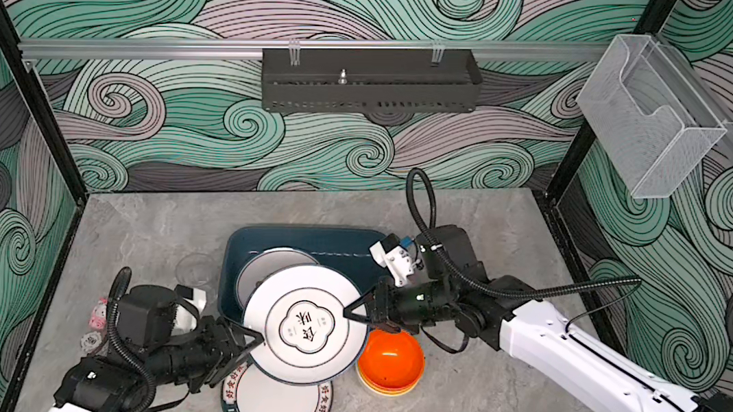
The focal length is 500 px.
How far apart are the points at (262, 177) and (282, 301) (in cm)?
51.8
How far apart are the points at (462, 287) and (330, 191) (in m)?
0.676
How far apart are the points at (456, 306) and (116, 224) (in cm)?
85.4
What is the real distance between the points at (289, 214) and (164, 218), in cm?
30.1
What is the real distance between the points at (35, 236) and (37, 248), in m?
0.027
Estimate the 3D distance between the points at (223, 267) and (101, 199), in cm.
43.3
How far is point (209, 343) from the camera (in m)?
0.664
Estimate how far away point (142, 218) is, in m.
1.201
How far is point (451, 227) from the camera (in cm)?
67.2
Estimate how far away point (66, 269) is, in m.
1.100
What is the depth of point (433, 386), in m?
0.924
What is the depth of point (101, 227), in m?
1.178
